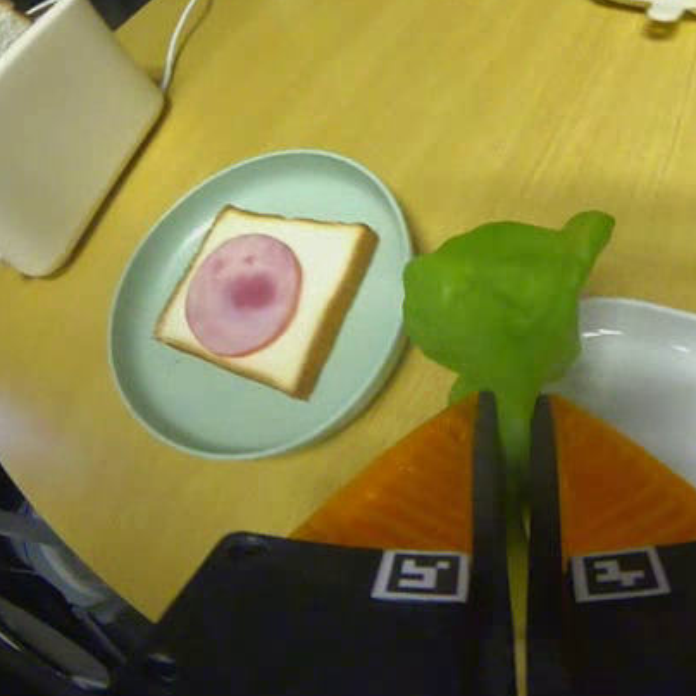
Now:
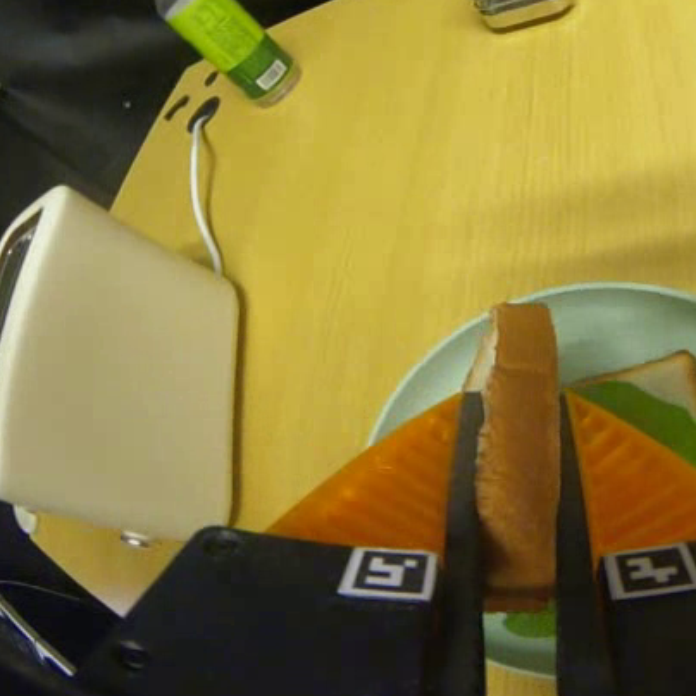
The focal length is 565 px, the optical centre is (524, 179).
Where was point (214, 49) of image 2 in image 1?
out of view
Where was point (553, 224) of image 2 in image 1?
[360, 125]
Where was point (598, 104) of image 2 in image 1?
[451, 54]
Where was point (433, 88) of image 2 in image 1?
[366, 10]
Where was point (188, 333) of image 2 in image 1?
[108, 121]
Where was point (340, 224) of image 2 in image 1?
[248, 85]
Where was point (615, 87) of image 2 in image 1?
[472, 46]
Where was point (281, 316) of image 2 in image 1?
[177, 135]
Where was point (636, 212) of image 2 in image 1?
[412, 134]
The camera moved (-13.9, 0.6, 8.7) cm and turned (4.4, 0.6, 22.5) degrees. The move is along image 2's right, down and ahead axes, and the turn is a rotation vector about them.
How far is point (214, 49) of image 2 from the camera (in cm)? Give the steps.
Match in image 1: out of view, so can't triangulate
Depth ≈ 46.8 cm
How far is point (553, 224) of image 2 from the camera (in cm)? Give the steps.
Match in image 1: (360, 125)
Lens distortion: too large to triangulate
Depth ≈ 30.2 cm
